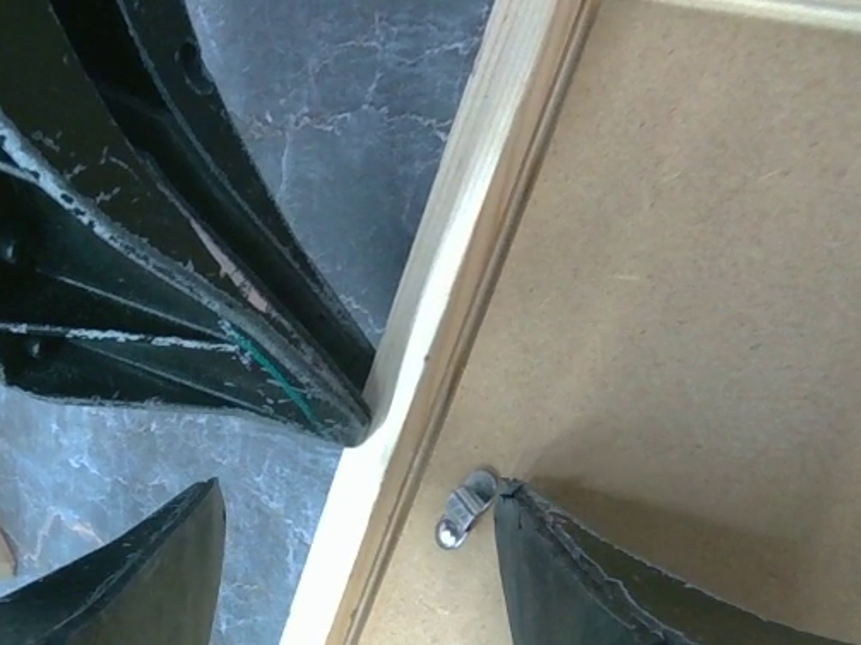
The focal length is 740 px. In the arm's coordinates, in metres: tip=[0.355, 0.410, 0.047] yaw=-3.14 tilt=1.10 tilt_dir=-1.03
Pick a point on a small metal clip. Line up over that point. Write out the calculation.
Small metal clip: at (473, 497)
Spot straight below the gripper: (439, 486)
Offset right in the image ≈ 0.010 m
Offset up in the image ≈ -0.001 m
Image right, in the arm's axes = (cos(yaw), sin(yaw)) = (cos(-3.14), sin(-3.14)) = (-1.000, -0.002)
Image up, in the arm's axes = (-sin(yaw), cos(yaw)) = (0.002, -1.000)
Move = offset right × image right + offset up × image up = 0.010 × (-1.000, -0.002) + (-0.001) × (0.002, -1.000) = (-0.010, 0.001) m
Target = tip + move = (0.355, 0.410) + (-0.010, 0.001) = (0.345, 0.411) m
Length of the move = √((-0.010)² + 0.001²) = 0.010 m
Already lined up (within 0.02 m)? 0.010 < 0.02, so yes
